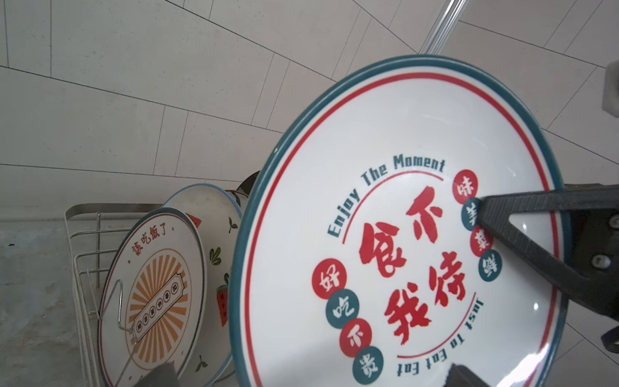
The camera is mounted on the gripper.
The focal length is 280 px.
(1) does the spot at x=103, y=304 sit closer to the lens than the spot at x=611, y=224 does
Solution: No.
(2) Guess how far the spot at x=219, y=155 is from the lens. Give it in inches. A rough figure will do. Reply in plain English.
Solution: The depth of the spot at x=219, y=155 is 23in.
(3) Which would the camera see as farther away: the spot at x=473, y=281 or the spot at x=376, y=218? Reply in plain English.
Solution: As for the spot at x=473, y=281 and the spot at x=376, y=218, the farther away is the spot at x=473, y=281.
